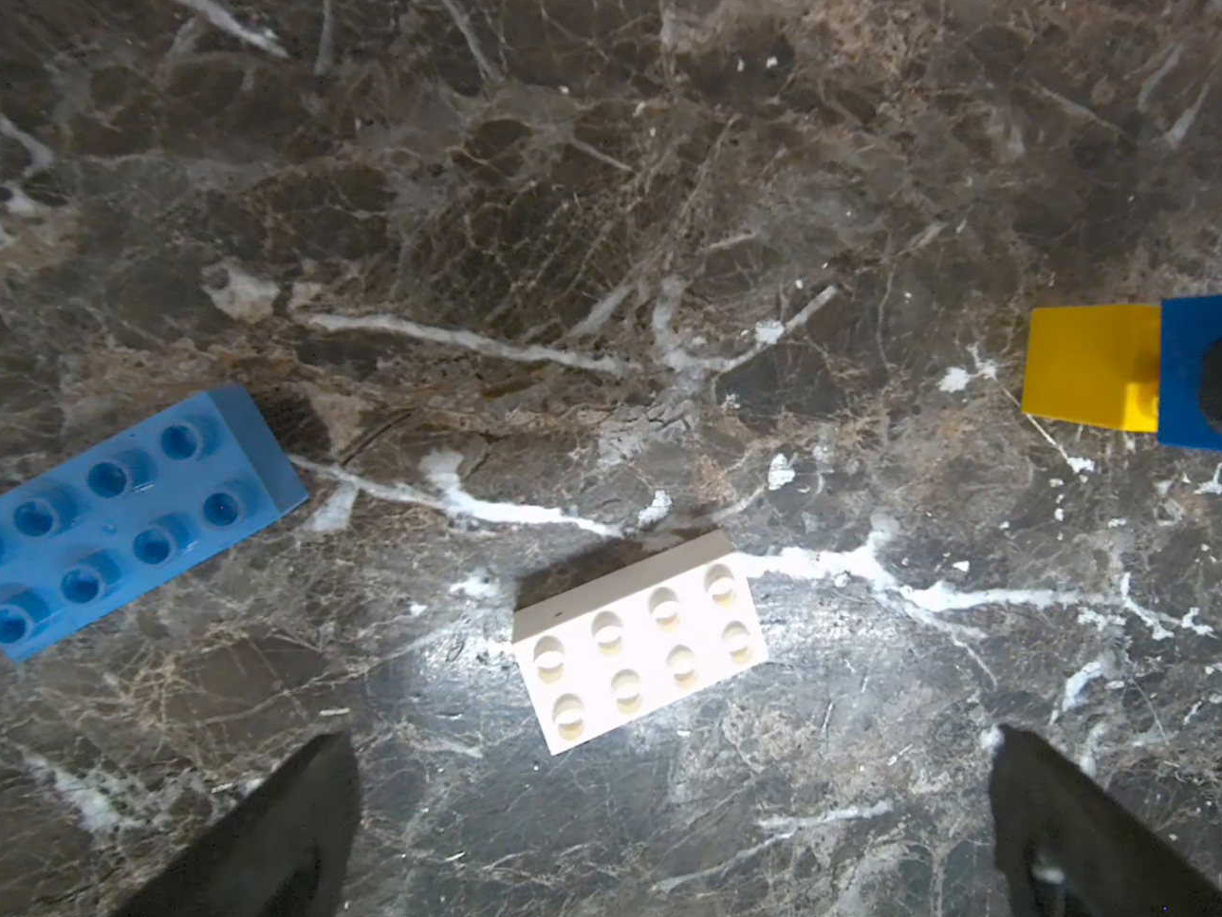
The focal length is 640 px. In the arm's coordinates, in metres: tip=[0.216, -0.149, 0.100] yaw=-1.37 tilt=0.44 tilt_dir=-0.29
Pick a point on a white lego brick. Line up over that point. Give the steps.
White lego brick: at (657, 630)
Where the gripper would land: (609, 586)
Error right in the image ≈ 0.012 m
Error up in the image ≈ -0.011 m
Image right, in the arm's axes = (cos(yaw), sin(yaw)) = (cos(-1.37), sin(-1.37)) = (0.199, -0.980)
Image up, in the arm's axes = (-sin(yaw), cos(yaw)) = (0.980, 0.199)
Move = error right · image right + error up · image up = 0.012 · (0.199, -0.980) + (-0.011) · (0.980, 0.199) = (-0.008, -0.014) m
Target = tip + move = (0.216, -0.149) + (-0.008, -0.014) = (0.208, -0.163) m
Length of the move = √((-0.008)² + (-0.014)²) = 0.016 m
Lined up before moving (within 0.02 m)? 0.016 < 0.02, so yes
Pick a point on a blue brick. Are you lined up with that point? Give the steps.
Blue brick: at (182, 484)
Where the gripper would land: (609, 586)
Error right in the image ≈ -0.098 m
Error up in the image ≈ 0.031 m
Image right, in the arm's axes = (cos(yaw), sin(yaw)) = (cos(-1.37), sin(-1.37)) = (0.199, -0.980)
Image up, in the arm's axes = (-sin(yaw), cos(yaw)) = (0.980, 0.199)
Move = error right · image right + error up · image up = -0.098 · (0.199, -0.980) + 0.031 · (0.980, 0.199) = (0.011, 0.102) m
Target = tip + move = (0.216, -0.149) + (0.011, 0.102) = (0.227, -0.047) m
Length of the move = √(0.011² + 0.102²) = 0.103 m
Lined up (within 0.02 m)? 0.103 ≥ 0.02, so no
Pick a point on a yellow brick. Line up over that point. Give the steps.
Yellow brick: at (1093, 349)
Where the gripper would land: (609, 586)
Error right in the image ≈ 0.136 m
Error up in the image ≈ 0.059 m
Image right, in the arm's axes = (cos(yaw), sin(yaw)) = (cos(-1.37), sin(-1.37)) = (0.199, -0.980)
Image up, in the arm's axes = (-sin(yaw), cos(yaw)) = (0.980, 0.199)
Move = error right · image right + error up · image up = 0.136 · (0.199, -0.980) + 0.059 · (0.980, 0.199) = (0.085, -0.122) m
Target = tip + move = (0.216, -0.149) + (0.085, -0.122) = (0.301, -0.271) m
Length of the move = √(0.085² + (-0.122)²) = 0.149 m
Lined up before moving (within 0.02 m)? 0.149 ≥ 0.02, so no
